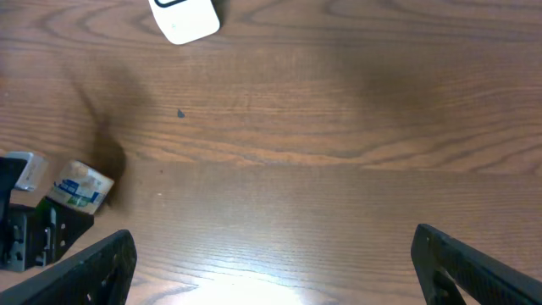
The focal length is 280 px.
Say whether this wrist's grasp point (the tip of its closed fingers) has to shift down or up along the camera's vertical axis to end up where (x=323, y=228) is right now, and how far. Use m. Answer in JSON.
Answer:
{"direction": "down", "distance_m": 0.072}

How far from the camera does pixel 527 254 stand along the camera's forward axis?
34.3 centimetres

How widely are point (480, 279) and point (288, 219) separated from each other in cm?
33.4

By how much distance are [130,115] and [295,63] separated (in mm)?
283

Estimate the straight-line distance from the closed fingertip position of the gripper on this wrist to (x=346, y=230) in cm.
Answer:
31.2

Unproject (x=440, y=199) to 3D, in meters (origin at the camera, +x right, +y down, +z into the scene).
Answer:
(0.233, 0.065, 0.368)

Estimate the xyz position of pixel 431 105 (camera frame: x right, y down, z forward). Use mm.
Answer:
(233, -66, 390)

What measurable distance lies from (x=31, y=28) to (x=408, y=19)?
667mm

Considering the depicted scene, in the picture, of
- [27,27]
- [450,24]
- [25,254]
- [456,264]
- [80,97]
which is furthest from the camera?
[27,27]

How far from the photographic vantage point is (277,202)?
1.302ft

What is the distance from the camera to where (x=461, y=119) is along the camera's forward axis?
1.253ft

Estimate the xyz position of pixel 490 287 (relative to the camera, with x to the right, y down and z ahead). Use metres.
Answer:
(0.050, 0.031, 0.061)

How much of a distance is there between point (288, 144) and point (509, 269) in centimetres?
35.0

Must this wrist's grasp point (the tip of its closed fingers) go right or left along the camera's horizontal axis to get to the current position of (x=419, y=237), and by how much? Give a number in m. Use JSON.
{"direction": "right", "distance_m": 0.050}

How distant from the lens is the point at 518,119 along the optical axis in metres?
0.371

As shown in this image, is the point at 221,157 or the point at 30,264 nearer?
the point at 30,264

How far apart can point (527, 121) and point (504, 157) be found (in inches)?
2.32

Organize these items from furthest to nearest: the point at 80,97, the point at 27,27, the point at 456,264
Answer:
the point at 27,27, the point at 80,97, the point at 456,264

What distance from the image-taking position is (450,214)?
363mm

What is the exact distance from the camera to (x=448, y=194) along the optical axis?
36.8cm

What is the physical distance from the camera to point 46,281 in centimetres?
6.5

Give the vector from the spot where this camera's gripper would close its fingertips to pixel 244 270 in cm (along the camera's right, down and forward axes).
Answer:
(-3.4, 13.4, 29.2)

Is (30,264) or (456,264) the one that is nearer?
(456,264)

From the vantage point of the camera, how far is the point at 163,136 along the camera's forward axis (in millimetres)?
439

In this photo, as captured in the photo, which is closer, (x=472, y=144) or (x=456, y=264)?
(x=456, y=264)

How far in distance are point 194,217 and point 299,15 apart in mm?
357

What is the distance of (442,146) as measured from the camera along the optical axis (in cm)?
37.9
